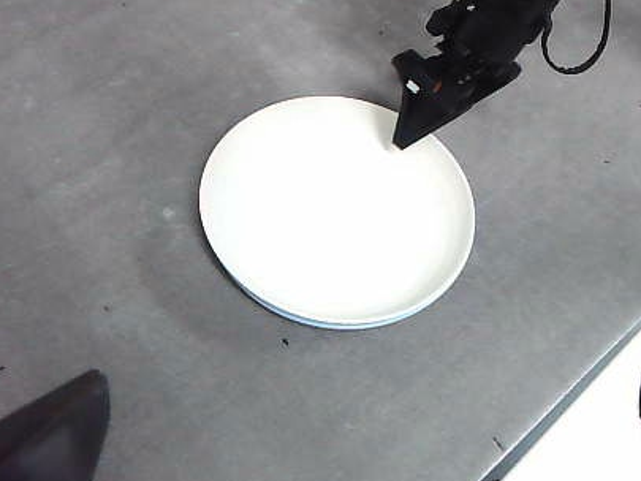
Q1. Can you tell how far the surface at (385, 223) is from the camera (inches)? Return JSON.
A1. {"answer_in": 21.2}

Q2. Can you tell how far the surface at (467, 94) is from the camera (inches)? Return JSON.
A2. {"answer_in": 20.9}

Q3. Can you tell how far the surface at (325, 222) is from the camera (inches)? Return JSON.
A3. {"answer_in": 21.2}

